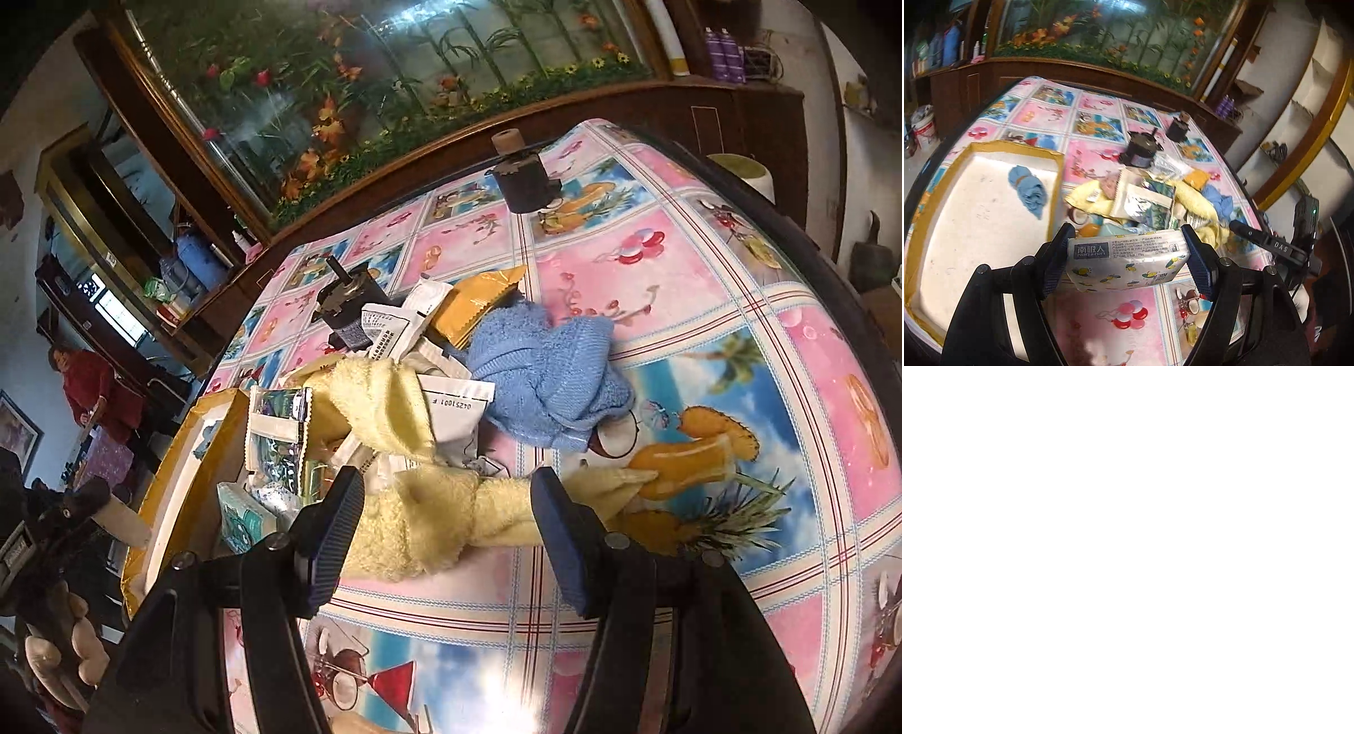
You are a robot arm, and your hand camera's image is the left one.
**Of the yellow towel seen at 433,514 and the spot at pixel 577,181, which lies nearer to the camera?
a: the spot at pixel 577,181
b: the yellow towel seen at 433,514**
b

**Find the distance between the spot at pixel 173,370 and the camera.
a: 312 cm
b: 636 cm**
a

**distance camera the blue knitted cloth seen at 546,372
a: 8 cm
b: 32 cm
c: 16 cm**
c

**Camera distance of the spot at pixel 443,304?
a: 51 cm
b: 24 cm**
b

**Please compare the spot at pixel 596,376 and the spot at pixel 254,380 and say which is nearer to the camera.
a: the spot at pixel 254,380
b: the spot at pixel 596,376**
b

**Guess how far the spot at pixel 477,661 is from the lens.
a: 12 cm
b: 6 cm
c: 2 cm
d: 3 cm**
a

